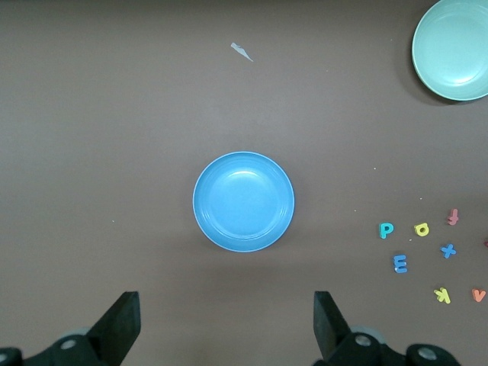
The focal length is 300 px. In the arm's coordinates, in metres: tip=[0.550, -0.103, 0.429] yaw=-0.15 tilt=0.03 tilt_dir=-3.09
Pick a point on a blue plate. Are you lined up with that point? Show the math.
Blue plate: at (242, 194)
Where the gripper would land: (247, 197)
Offset right in the image: about -0.008 m
Offset up in the image: about 0.007 m
Image right, in the arm's axes = (cos(yaw), sin(yaw)) = (cos(-0.15), sin(-0.15)) = (0.989, -0.149)
Image up, in the arm's axes = (-sin(yaw), cos(yaw)) = (0.149, 0.989)
Move = offset right * image right + offset up * image up = -0.008 * (0.989, -0.149) + 0.007 * (0.149, 0.989) = (-0.007, 0.008) m
New position = tip + move = (0.550, -0.103) + (-0.007, 0.008) = (0.543, -0.095) m
Length of the move = sqrt((-0.007)^2 + 0.008^2) = 0.011 m
Lined up (within 0.02 m)? 0.011 < 0.02, so yes
